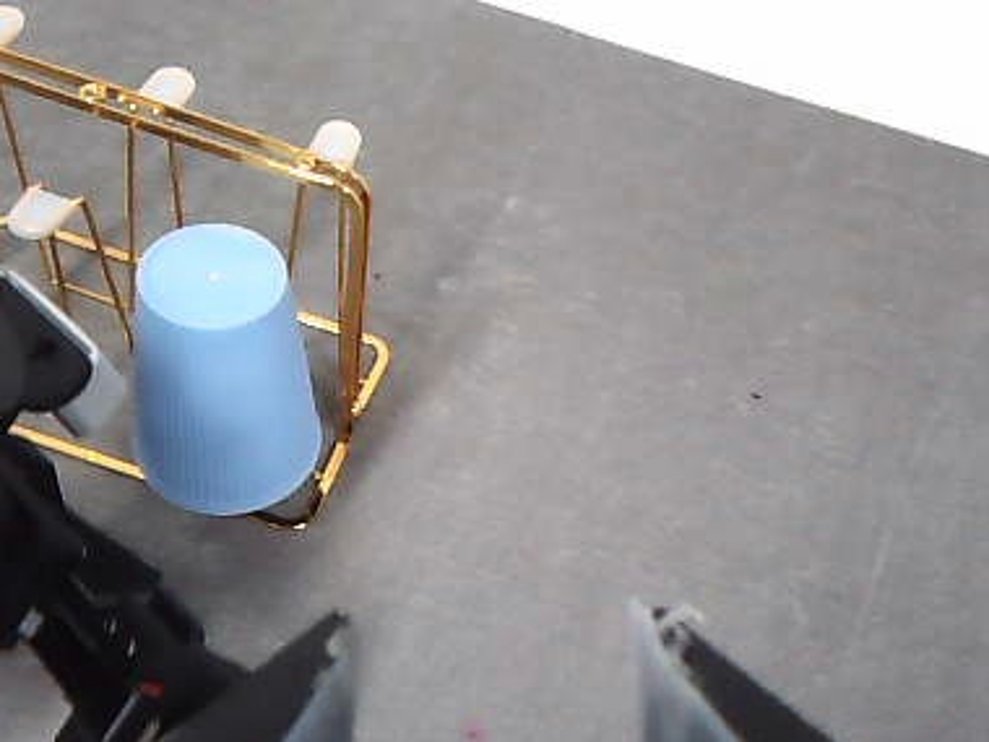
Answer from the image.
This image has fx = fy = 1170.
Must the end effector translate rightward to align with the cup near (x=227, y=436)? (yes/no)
No.
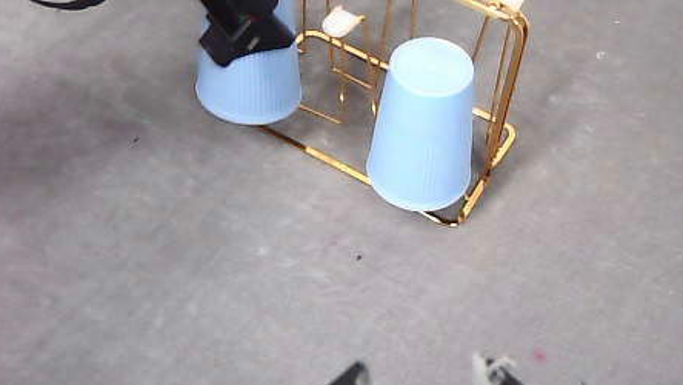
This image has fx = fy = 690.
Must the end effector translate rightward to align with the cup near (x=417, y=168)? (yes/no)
No.
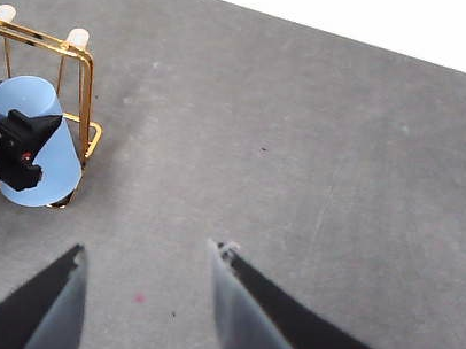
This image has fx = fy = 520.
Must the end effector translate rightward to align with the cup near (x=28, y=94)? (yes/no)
No.
